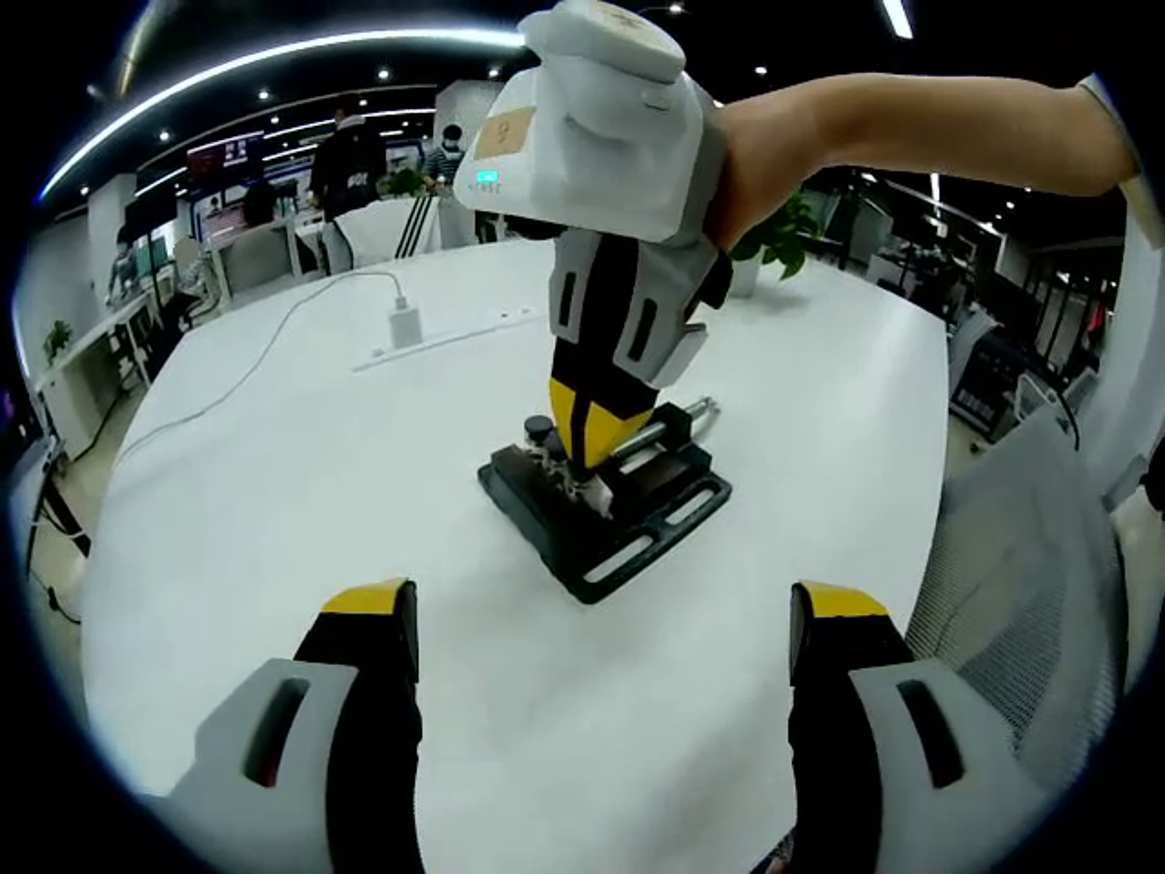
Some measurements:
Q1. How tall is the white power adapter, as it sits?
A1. 5.6 centimeters.

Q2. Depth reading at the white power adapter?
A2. 43.1 centimeters.

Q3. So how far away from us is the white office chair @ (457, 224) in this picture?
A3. 107.0 centimeters.

